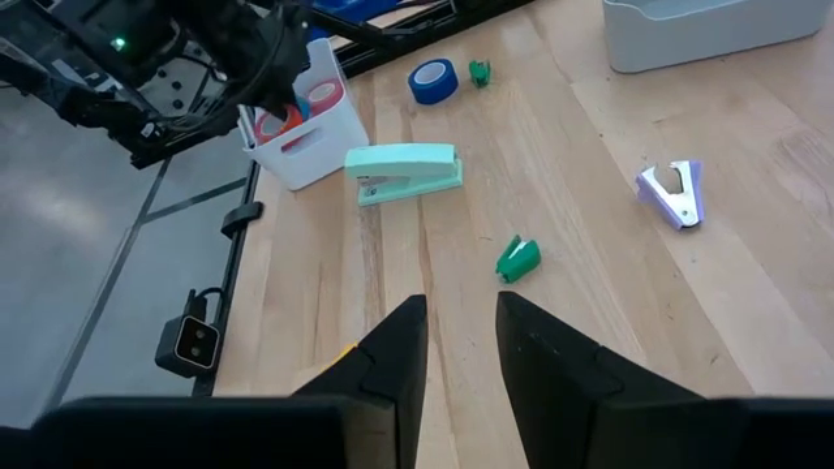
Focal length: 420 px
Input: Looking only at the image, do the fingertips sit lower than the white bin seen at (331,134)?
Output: yes
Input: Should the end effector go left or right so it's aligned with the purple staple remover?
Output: right
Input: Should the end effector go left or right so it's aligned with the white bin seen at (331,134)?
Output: left
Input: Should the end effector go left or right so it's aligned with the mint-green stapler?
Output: left
